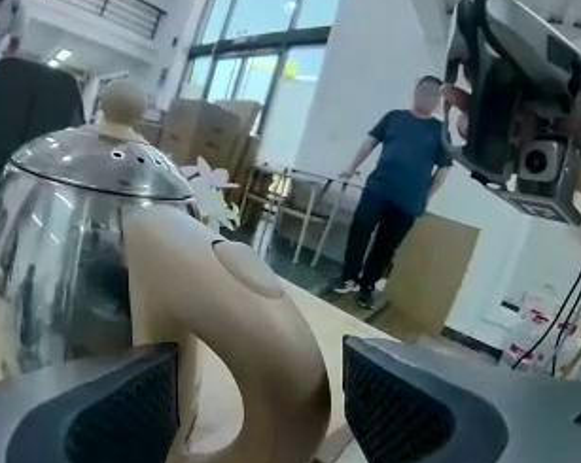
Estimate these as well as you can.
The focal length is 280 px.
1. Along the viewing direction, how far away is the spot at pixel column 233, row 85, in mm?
4429 mm
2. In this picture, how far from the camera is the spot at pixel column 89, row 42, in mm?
4231 mm
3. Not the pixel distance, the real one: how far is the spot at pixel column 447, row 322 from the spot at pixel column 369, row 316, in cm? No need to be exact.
105 cm
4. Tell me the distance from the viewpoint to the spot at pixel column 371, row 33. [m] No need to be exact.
2.78 m
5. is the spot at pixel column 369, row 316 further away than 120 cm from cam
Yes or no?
yes
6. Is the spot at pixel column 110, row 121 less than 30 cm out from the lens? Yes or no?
yes
